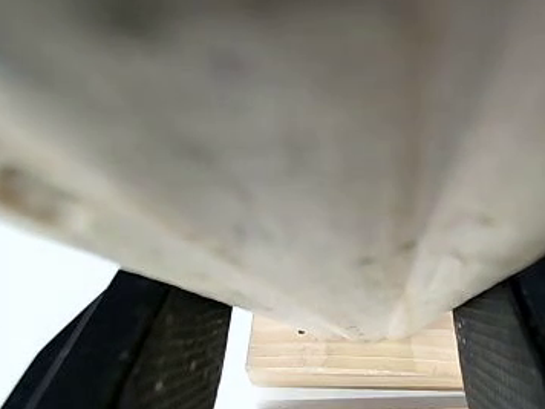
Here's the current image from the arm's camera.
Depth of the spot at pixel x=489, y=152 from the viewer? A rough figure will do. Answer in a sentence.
The depth at the spot at pixel x=489, y=152 is 5 cm.
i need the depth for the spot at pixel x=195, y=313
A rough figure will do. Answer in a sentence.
The depth of the spot at pixel x=195, y=313 is 7 cm.
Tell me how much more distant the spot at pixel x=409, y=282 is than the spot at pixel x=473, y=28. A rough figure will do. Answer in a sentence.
Taking the spot at pixel x=473, y=28 as the reference, the spot at pixel x=409, y=282 is farther away by 3 cm.
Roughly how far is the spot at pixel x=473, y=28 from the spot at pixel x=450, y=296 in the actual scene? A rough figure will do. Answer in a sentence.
The direct distance between the spot at pixel x=473, y=28 and the spot at pixel x=450, y=296 works out to 4 cm.
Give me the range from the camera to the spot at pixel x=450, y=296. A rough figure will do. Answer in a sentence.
The camera sees the spot at pixel x=450, y=296 at a depth of 7 cm.
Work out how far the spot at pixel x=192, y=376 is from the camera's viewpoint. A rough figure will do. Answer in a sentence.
As far as I can tell, the spot at pixel x=192, y=376 is 7 cm from the camera.
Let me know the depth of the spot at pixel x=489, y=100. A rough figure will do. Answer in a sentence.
The depth at the spot at pixel x=489, y=100 is 4 cm.
